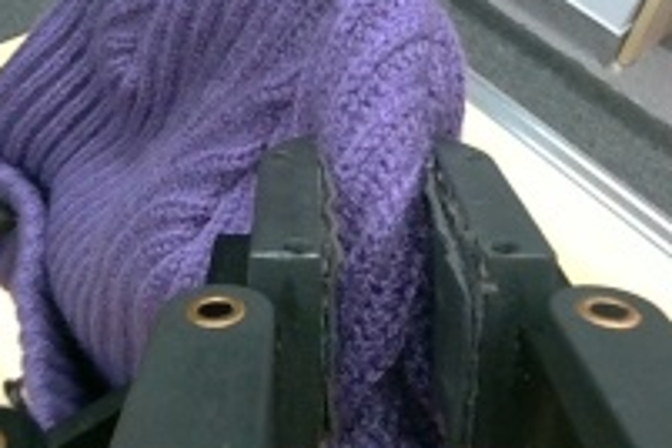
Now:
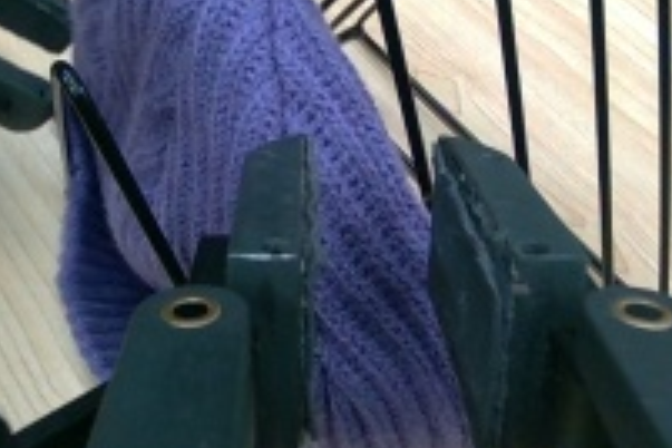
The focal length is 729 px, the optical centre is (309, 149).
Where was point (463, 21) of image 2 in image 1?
hidden
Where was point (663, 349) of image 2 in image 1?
on the gripper
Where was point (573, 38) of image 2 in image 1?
hidden
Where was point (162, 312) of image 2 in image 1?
on the gripper
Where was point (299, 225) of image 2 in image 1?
on the gripper
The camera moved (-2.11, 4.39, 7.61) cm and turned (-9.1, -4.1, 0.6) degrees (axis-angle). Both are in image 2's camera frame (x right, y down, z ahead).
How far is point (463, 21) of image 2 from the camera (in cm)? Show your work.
Same point in image 1: hidden, so can't triangulate
Estimated depth ~ 36.7 cm
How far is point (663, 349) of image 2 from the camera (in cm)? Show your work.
Same point in image 1: it moves with the camera, so can't triangulate
Estimated depth ~ 6.2 cm
